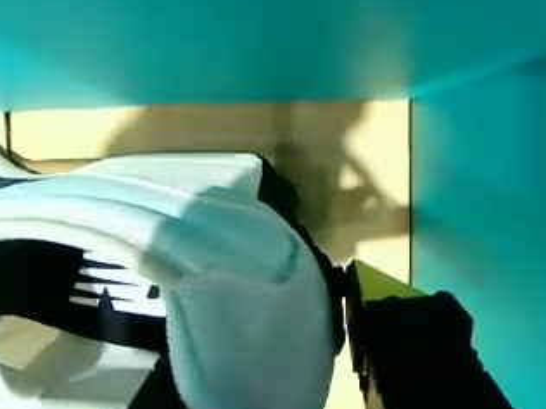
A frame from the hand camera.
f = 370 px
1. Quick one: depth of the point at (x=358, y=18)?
5.5 centimetres
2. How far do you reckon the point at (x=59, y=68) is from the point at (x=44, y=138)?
10.1 centimetres
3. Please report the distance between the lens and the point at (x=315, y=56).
8.1 centimetres
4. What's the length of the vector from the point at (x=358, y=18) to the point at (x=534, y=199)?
7.2 centimetres
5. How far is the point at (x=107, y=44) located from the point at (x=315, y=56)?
4.8 centimetres
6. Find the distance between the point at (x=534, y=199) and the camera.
8.3 centimetres
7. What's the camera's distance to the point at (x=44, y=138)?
16.0 centimetres
